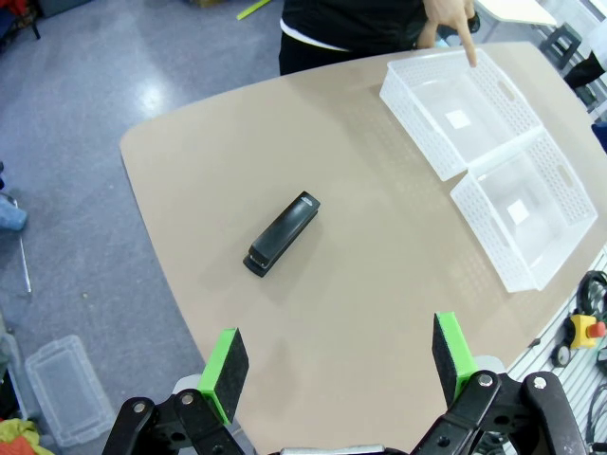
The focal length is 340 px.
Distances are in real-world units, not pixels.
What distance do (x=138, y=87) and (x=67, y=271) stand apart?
101.8 centimetres

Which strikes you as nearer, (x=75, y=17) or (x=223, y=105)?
(x=223, y=105)

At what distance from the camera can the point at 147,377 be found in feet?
3.683

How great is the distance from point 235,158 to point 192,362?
38.32 inches

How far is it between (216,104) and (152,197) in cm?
18.2

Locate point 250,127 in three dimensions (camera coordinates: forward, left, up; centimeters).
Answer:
(50.0, 8.1, 15.9)

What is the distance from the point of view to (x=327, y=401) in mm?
388

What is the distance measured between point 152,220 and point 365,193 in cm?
30.2

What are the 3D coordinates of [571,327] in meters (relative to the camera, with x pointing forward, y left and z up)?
(0.620, -0.636, -0.226)

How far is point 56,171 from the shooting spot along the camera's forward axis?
133.7 centimetres

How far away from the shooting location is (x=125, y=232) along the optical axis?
130.5cm

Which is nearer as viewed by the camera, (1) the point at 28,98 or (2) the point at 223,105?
(2) the point at 223,105

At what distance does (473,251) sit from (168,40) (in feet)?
6.659

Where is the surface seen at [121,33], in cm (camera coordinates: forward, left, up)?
(171.0, 115.9, 126.6)

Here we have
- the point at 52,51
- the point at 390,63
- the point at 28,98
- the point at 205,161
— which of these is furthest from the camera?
the point at 52,51

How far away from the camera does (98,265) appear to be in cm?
123.5

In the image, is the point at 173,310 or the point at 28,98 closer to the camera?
the point at 173,310

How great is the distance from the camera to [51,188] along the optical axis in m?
1.303

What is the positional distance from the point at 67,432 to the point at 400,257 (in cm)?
140.6

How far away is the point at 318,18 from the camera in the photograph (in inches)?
24.15

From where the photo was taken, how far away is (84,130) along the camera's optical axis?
1437 millimetres

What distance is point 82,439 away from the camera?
0.970 metres

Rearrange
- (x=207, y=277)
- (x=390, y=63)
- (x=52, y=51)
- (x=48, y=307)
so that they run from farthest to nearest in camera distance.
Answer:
(x=52, y=51), (x=48, y=307), (x=390, y=63), (x=207, y=277)
